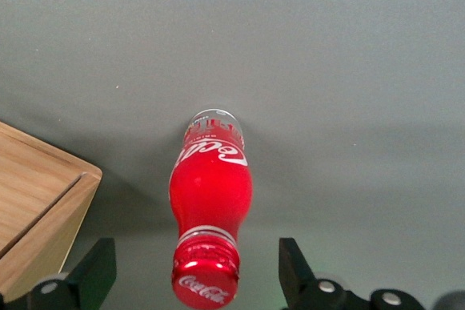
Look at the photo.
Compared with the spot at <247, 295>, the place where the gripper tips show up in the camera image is higher.
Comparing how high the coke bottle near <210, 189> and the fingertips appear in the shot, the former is higher.
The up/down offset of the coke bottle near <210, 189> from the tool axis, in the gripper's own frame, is 2.6 cm up.
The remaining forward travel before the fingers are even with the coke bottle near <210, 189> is 1.2 cm.
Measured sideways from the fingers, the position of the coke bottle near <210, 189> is 0.9 cm to the right.
